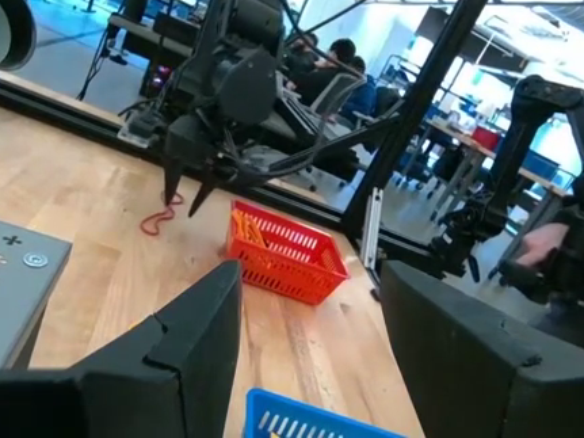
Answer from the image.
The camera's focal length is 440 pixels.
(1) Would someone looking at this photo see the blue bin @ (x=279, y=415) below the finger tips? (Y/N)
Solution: Y
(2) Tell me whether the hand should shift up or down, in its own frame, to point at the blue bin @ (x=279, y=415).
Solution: down
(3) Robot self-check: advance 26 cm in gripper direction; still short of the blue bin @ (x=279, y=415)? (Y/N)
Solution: N
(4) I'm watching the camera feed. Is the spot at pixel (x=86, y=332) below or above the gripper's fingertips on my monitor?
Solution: below
